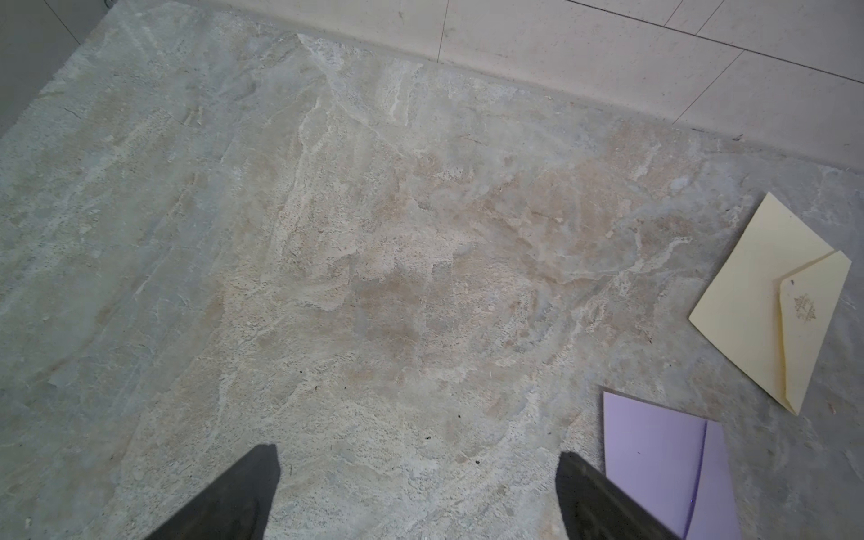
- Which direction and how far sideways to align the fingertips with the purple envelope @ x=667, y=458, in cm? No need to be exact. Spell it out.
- right twenty centimetres
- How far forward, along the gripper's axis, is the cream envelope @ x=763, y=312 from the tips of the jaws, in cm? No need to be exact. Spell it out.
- nineteen centimetres
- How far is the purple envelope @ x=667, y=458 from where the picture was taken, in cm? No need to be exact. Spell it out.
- twenty-four centimetres
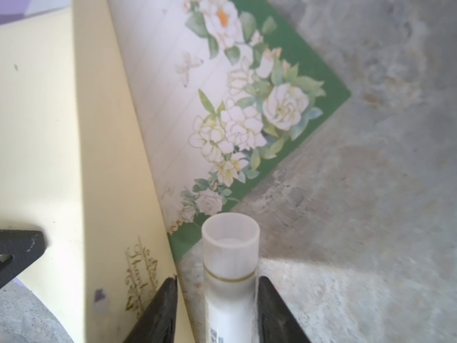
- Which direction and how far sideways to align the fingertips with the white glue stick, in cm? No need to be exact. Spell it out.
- right one centimetre
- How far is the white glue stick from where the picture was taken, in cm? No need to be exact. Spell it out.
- nine centimetres
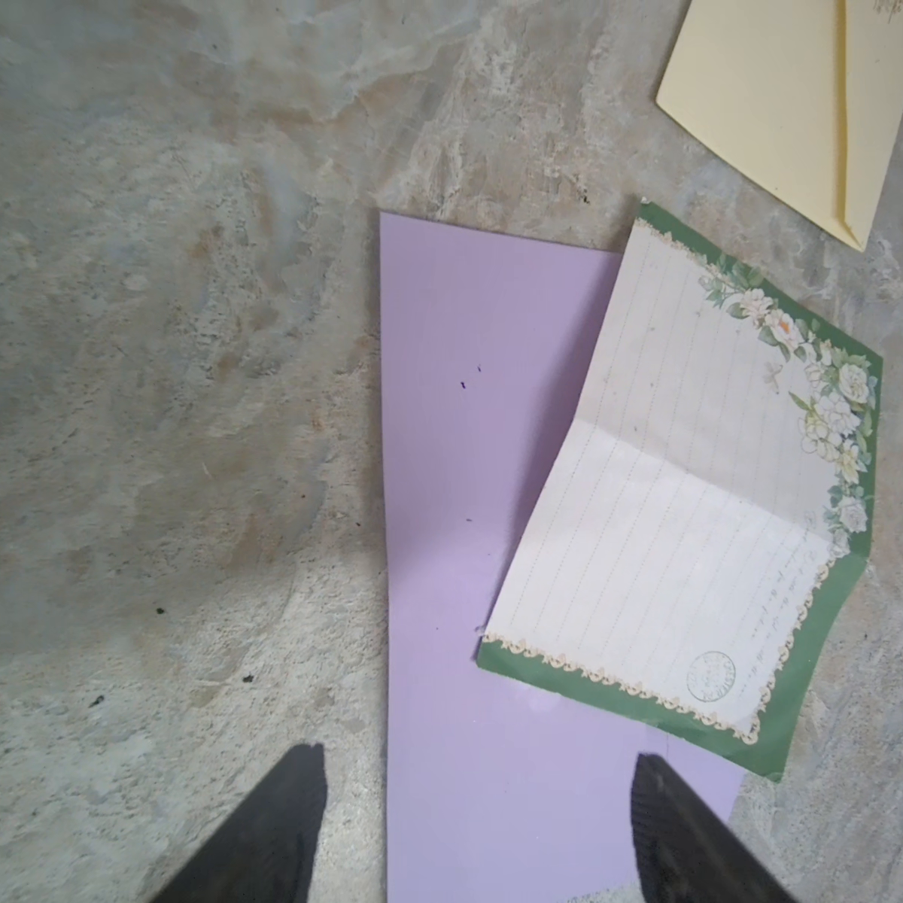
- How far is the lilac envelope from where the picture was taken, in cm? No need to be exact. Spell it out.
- seventeen centimetres
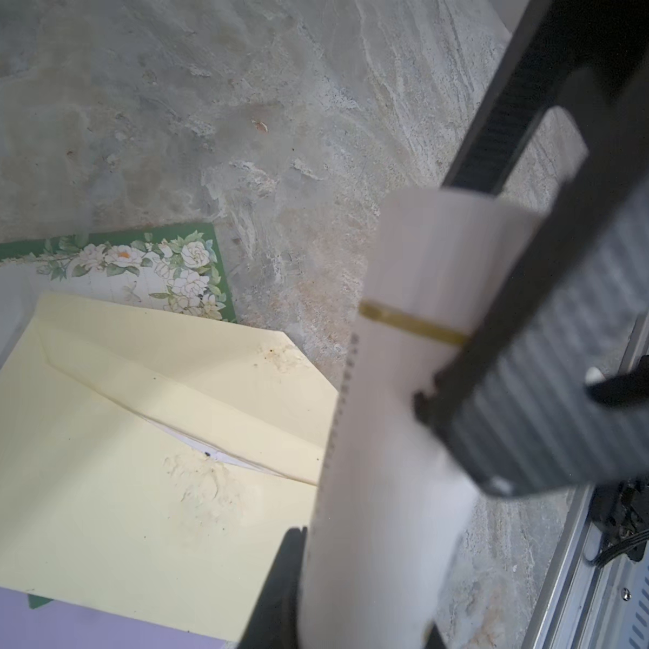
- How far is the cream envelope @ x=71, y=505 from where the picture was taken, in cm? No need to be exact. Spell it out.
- eighteen centimetres
